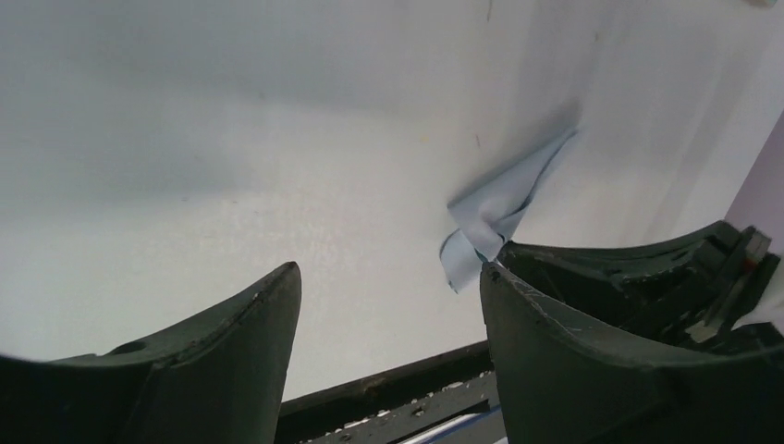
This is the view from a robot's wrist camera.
Horizontally speaking, is the light blue cloth near (488, 210) right of the tool tip?
Yes.
How much does the wrist need to advance for the fingertips to be even with the light blue cloth near (488, 210) (cm)?
9.8 cm.
